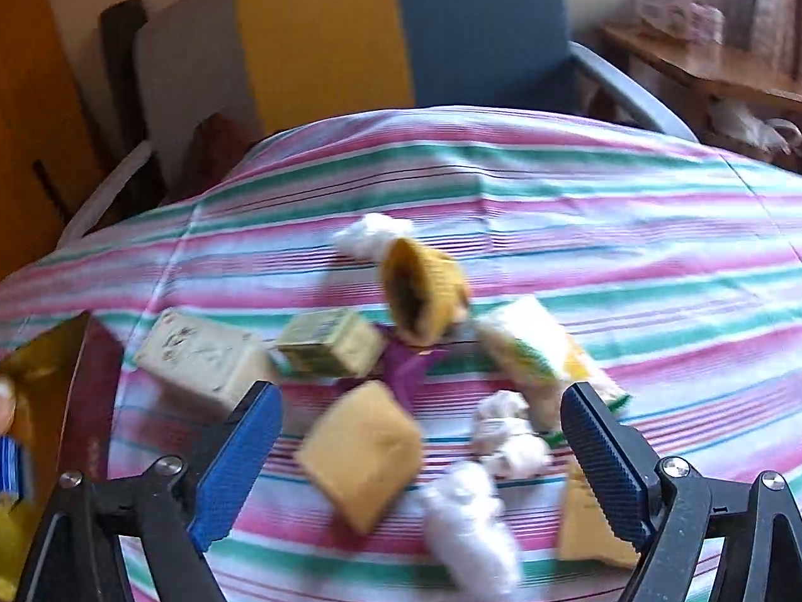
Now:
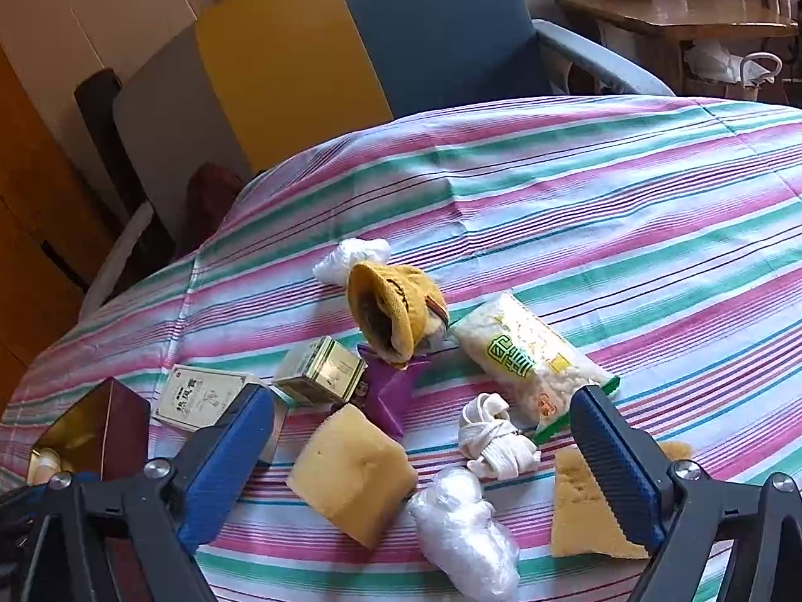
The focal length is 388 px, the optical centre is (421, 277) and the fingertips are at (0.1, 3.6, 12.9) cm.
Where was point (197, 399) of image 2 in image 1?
[189, 351]
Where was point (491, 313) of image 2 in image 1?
[515, 313]
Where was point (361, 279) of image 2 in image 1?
[397, 256]
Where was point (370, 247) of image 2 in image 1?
[397, 226]
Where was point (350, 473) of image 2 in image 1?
[367, 454]
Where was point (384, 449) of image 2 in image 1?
[404, 433]
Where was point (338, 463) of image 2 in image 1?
[356, 442]
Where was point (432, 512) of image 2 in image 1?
[446, 504]
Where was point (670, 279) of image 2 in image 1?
[681, 313]
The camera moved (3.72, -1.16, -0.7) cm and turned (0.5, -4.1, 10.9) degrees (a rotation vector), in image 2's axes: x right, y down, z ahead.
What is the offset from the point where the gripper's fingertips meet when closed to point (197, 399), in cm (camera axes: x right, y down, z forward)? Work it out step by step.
Match in image 1: (189, 351)
Lens distortion: too large to triangulate
Estimated depth ~ 23.7 cm
Right of the camera ~ -16.1 cm
Down from the camera ~ 8.8 cm
From the fingertips = (right, down, depth) - fingertips = (-16.1, 8.8, 23.7) - (0.1, 3.6, 12.9) = (-16.2, 5.2, 10.8) cm
If I closed now, would that point be between the fingertips? no
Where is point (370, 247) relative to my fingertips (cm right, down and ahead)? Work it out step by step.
Match in image 1: (397, 226)
Lens distortion: small
Corrected for the turn = (397, 226) rotated by (-0.5, 4.1, -10.9) degrees = (416, 232)
Shift in x = 416 - 370 = 46 px
Pixels from centre = 416 - 421 = -5 px
Depth = (focal length * move right - pixels from centre * move ahead) / shift = (388 * 3.72 - (-5) * (-0.7)) / 46 = (1443.36 - 3.5) / 46 = 1439.86 / 46 = 31.3 cm
Right of the camera = (x - centre x) * depth / focal length = (370 - 421) * 31.3 / 388 = -4.1 cm
Down from the camera = (y - centre y) * depth / focal length = (247 - 277) * 31.3 / 388 = -2.4 cm
From the fingertips = (right, down, depth) - fingertips = (-4.1, -2.4, 31.3) - (0.1, 3.6, 12.9) = (-4.2, -6.0, 18.4) cm
If I closed now, would that point be between the fingertips? no
